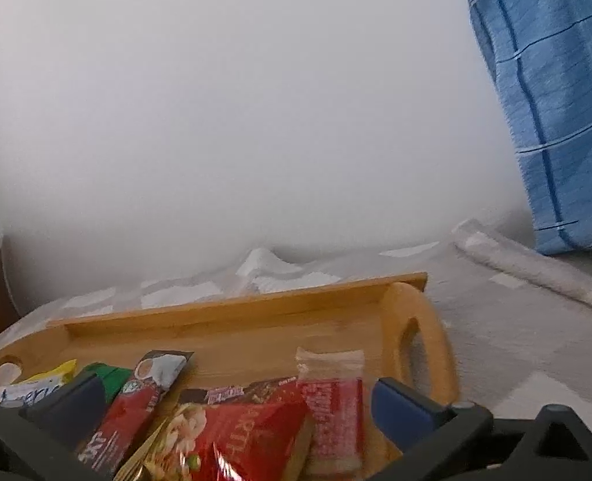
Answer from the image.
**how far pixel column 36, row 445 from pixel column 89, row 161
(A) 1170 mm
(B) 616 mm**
B

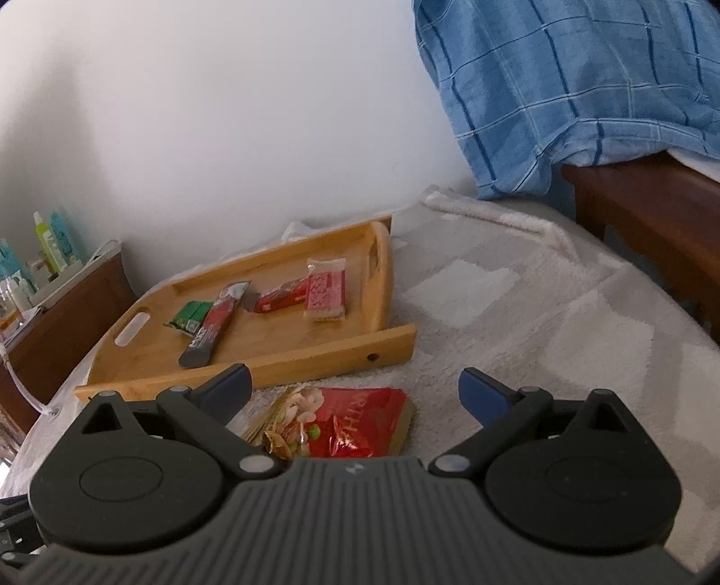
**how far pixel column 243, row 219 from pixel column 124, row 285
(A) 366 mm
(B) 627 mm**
A

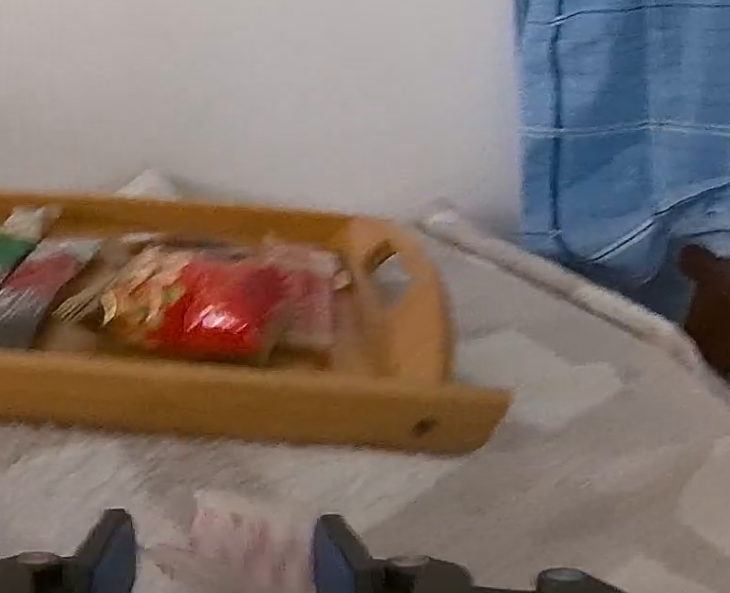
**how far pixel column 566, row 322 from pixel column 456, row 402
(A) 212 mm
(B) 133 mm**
A

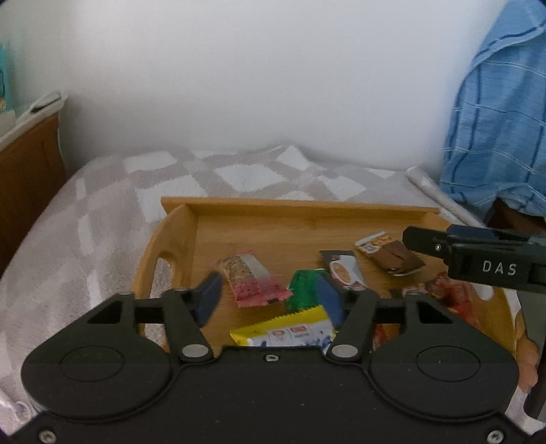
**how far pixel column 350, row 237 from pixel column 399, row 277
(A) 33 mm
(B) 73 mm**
B

